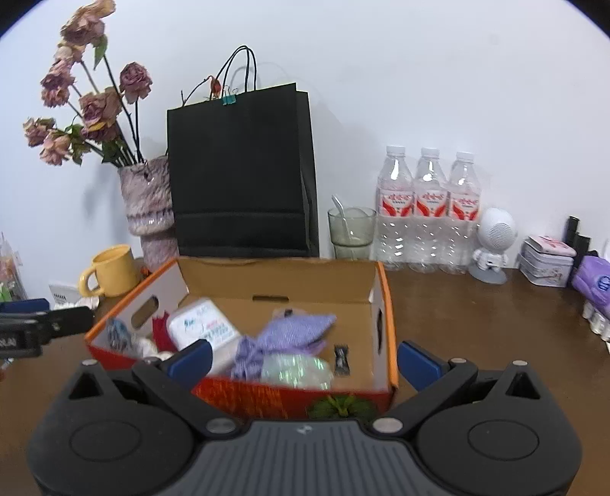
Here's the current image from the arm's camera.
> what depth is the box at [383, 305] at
The camera is 12 inches from the box at [383, 305].
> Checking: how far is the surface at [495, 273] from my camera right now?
I'd estimate 18 inches.
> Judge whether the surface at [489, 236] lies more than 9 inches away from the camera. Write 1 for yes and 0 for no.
1
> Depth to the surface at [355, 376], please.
About 12 inches from the camera.
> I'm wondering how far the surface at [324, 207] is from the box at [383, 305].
roughly 12 inches
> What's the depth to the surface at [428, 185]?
Approximately 17 inches.
